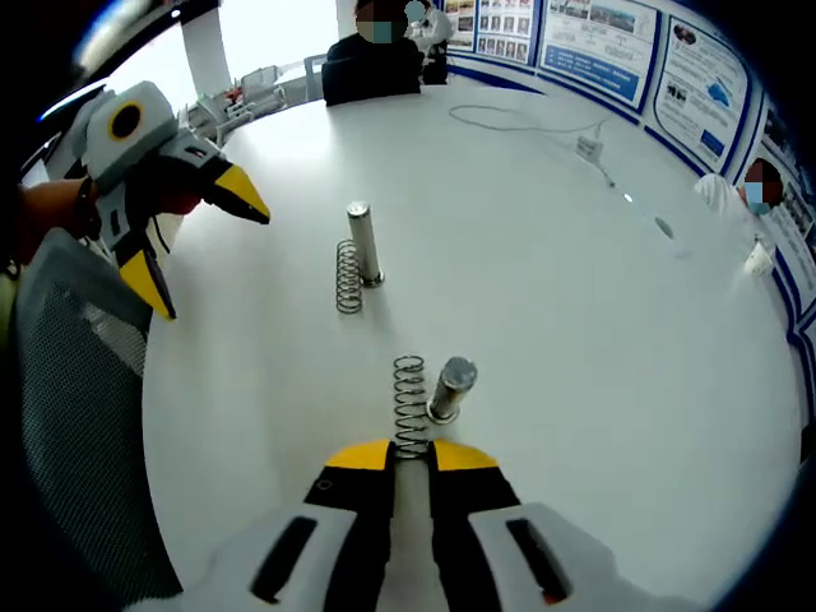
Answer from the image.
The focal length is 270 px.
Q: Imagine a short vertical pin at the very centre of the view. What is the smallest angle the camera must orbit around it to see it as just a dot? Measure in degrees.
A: 33 degrees.
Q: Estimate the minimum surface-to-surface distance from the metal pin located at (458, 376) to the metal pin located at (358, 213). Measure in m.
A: 0.08m.
